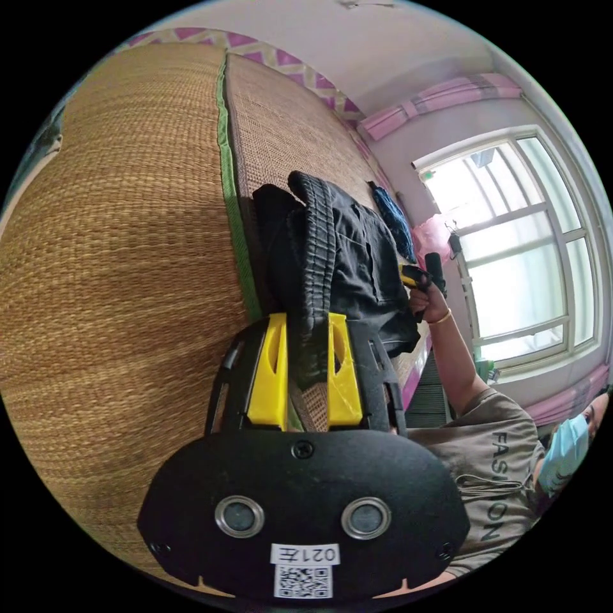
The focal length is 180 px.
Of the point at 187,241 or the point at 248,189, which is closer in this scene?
the point at 187,241

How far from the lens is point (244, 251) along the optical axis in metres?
0.199

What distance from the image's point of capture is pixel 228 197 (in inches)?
7.54

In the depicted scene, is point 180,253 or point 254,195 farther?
point 254,195

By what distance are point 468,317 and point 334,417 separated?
2164 mm

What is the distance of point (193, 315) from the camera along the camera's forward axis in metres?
0.147

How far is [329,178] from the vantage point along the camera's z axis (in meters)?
0.436

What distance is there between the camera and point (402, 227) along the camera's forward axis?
2.375 ft

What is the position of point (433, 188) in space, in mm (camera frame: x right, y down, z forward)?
(1315, -1303, 1328)

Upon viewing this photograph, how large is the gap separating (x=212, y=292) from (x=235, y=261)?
1.82 inches

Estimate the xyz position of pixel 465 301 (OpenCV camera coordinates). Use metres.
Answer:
(1.632, -0.118, 1.427)

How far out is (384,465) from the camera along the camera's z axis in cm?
4.0

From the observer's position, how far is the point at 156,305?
0.123 metres

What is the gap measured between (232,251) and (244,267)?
0.075ft

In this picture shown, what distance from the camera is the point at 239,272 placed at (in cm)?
19.1

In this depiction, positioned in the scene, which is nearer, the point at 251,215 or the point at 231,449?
the point at 231,449

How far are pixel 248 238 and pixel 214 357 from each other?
14.4 centimetres

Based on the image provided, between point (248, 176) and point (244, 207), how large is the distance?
7.0 centimetres

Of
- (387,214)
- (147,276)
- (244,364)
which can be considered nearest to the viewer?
(244,364)

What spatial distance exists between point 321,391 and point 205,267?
21.5cm

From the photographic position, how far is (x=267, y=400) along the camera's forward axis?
0.069m

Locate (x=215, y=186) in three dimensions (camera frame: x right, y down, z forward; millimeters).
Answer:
(-117, -161, 178)

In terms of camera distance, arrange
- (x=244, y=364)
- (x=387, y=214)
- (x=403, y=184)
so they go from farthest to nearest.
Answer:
(x=403, y=184)
(x=387, y=214)
(x=244, y=364)
